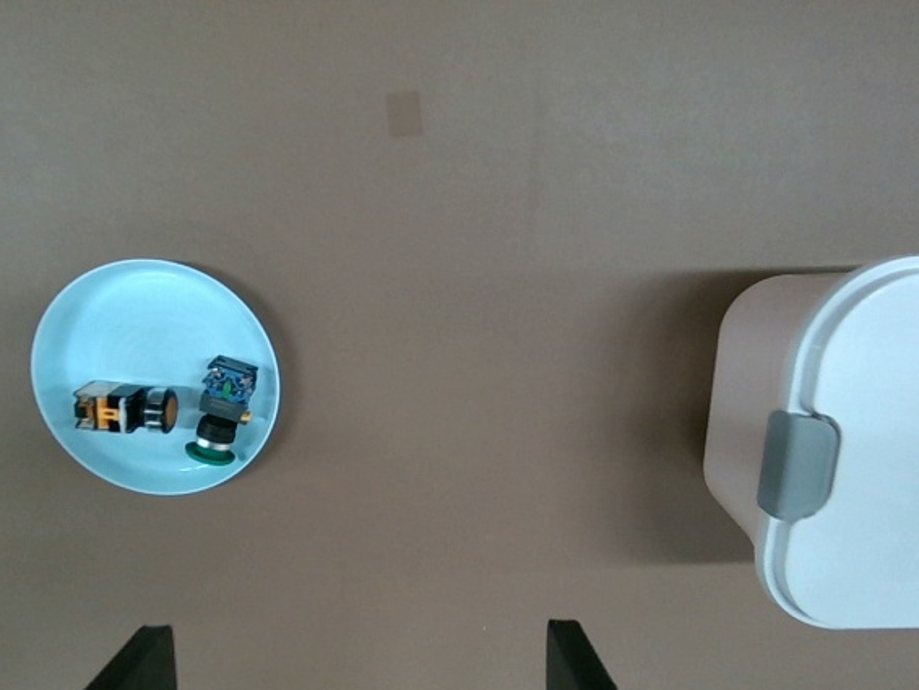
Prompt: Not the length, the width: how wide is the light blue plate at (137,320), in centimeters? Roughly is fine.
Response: 18 cm

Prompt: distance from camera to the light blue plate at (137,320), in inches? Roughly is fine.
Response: 19 in

